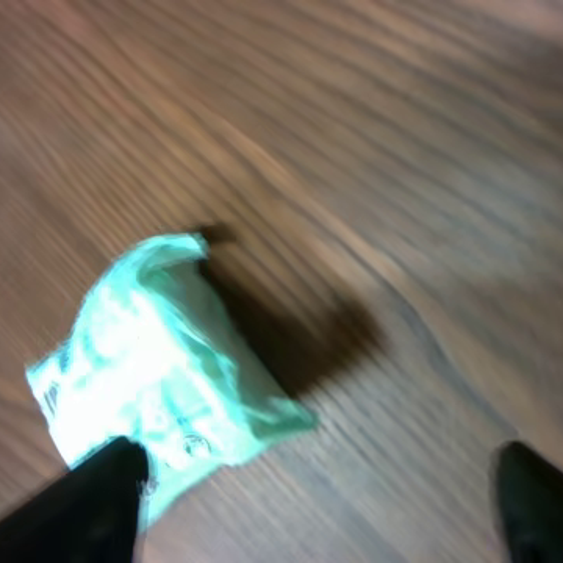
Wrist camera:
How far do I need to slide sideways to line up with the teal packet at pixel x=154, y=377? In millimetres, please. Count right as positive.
-48
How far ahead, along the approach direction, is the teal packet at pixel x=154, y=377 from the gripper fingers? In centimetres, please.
4.1
